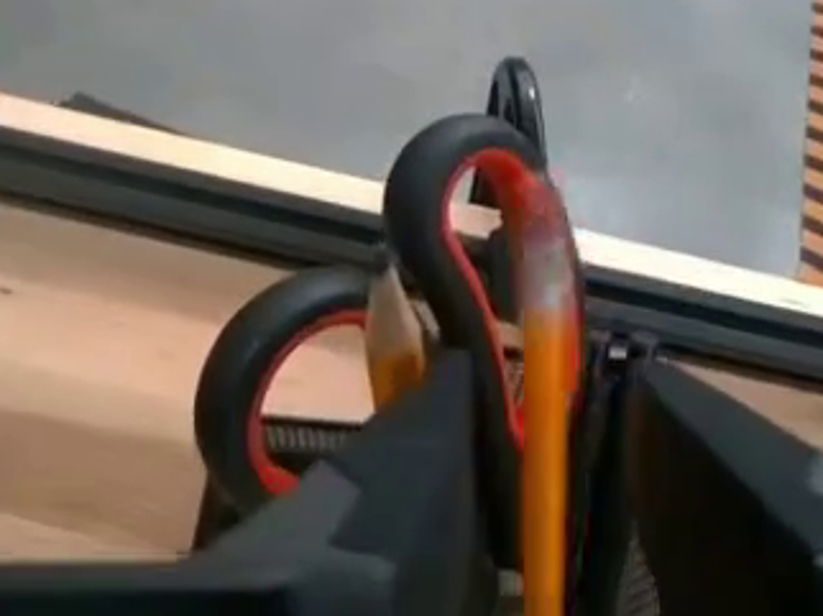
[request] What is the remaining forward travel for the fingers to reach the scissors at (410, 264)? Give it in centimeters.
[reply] 1.0 centimeters.
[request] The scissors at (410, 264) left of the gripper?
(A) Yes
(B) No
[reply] A
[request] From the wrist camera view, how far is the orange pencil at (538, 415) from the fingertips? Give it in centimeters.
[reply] 0.5 centimeters.
